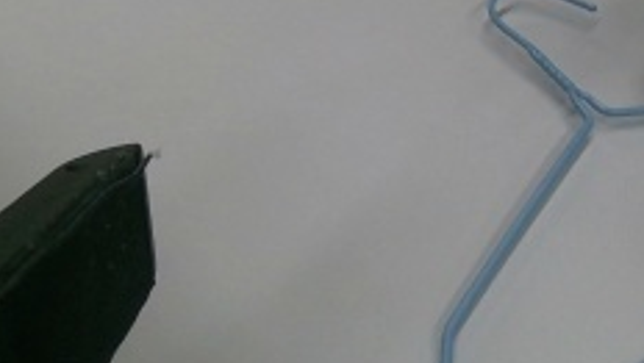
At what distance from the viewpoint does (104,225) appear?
81mm

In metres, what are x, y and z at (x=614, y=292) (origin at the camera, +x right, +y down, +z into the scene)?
(0.118, 0.044, 0.239)

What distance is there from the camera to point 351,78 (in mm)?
315

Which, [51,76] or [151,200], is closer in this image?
[151,200]

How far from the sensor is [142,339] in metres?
0.239

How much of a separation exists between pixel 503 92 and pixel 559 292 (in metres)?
0.111

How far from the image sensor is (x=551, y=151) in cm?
28.1

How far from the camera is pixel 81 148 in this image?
0.972ft

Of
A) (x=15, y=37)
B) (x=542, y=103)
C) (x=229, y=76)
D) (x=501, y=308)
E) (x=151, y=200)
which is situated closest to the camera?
(x=501, y=308)

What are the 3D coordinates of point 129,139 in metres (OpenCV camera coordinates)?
(-0.094, -0.021, 0.298)

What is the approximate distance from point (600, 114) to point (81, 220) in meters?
0.278

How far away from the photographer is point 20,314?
2.54 inches

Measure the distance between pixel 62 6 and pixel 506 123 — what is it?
0.267 metres

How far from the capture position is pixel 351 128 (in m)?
0.295

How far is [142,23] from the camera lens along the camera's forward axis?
0.349 metres

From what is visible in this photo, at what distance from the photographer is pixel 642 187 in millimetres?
267

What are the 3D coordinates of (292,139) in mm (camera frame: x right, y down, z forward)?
(-14, -21, 293)

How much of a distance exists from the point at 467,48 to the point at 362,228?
5.07 inches

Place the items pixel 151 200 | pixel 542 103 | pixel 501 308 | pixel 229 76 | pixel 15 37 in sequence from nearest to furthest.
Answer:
pixel 501 308
pixel 151 200
pixel 542 103
pixel 229 76
pixel 15 37

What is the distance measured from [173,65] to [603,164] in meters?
0.225

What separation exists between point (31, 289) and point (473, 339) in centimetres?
19.4

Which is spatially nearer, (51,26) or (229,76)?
(229,76)

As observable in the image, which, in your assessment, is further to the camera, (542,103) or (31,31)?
(31,31)
